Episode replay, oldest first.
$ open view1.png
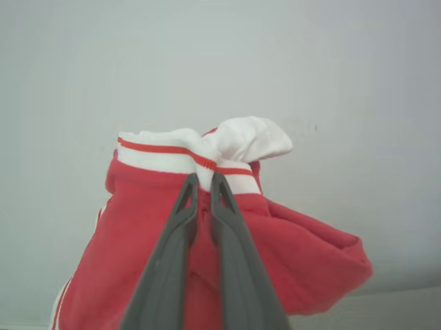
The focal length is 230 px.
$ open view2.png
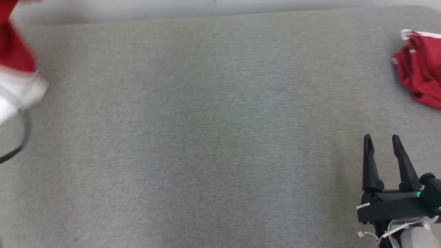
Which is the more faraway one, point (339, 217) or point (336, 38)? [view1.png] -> Point (339, 217) is farther.
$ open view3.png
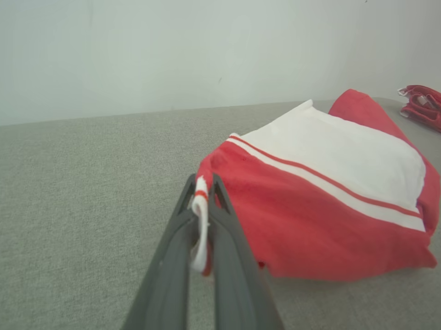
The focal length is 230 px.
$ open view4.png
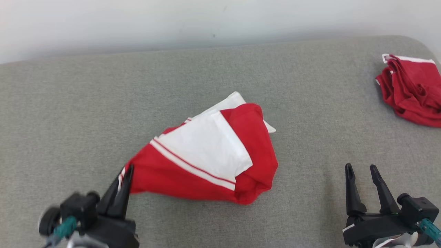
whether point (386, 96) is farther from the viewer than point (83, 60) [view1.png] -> yes
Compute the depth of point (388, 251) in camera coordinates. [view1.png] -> 0.487 m, roughly.
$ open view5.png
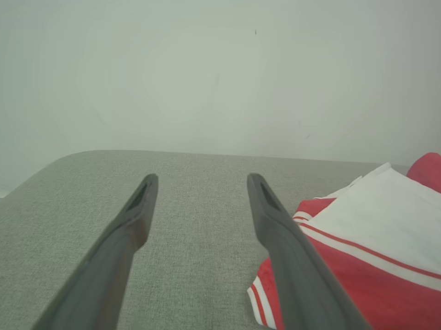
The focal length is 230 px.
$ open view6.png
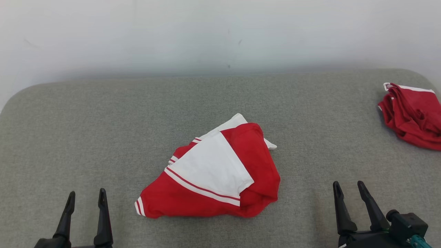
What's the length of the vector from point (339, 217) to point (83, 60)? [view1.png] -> About 0.530 m.
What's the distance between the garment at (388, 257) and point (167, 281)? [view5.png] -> ~0.199 m
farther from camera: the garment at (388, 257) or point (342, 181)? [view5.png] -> That would be point (342, 181).
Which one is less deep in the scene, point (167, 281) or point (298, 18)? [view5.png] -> The closer one is point (167, 281).
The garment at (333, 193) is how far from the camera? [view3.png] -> I'd estimate 0.154 m.
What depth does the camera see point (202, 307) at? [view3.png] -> Roughly 0.148 m from the viewpoint.
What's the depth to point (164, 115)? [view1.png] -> 0.362 m from the camera.
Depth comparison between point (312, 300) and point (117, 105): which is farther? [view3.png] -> Probably point (117, 105).
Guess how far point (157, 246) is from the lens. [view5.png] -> About 0.237 m.
